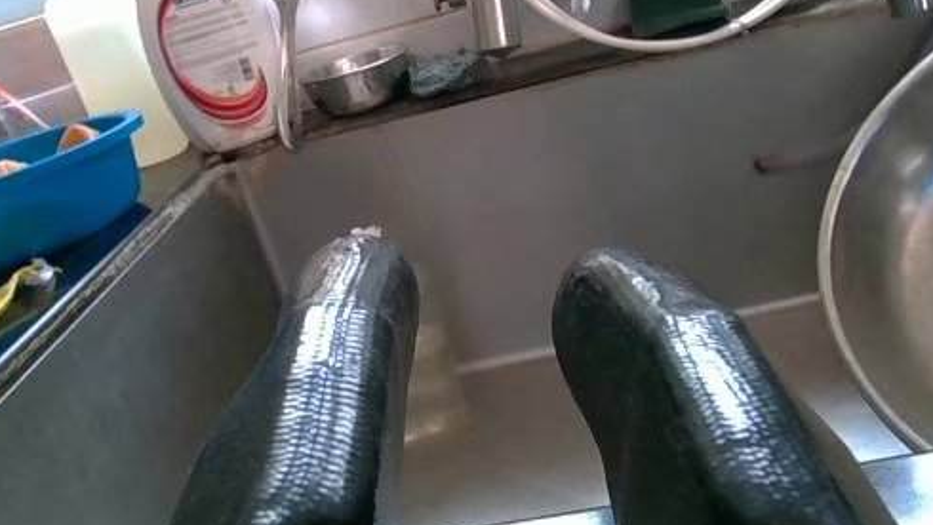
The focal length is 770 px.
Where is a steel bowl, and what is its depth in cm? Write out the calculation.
Pixel: (360, 82)
Opposite edges: (313, 98), (408, 66)
Apparent size = √((408 − 313)² + (98 − 66)²) = 100 px
Actual size ≈ 7.2 cm
Depth = focal length × actual size / apparent size = 770 × 7.2 / 100 = 55.4 cm
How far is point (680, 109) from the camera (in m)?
0.530
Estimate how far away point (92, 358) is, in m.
0.353
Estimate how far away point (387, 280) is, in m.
0.082
